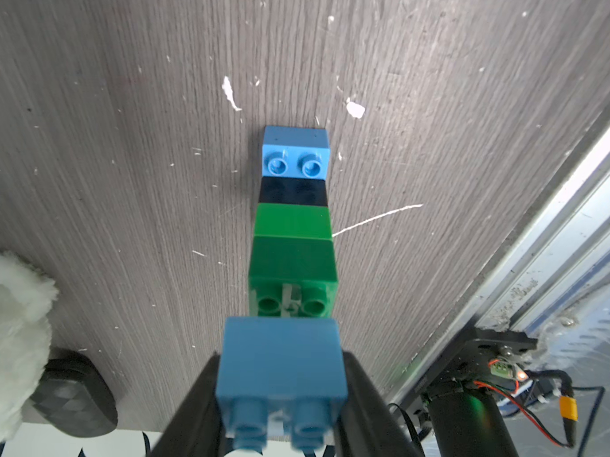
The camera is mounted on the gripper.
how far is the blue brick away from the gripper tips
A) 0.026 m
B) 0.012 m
A)
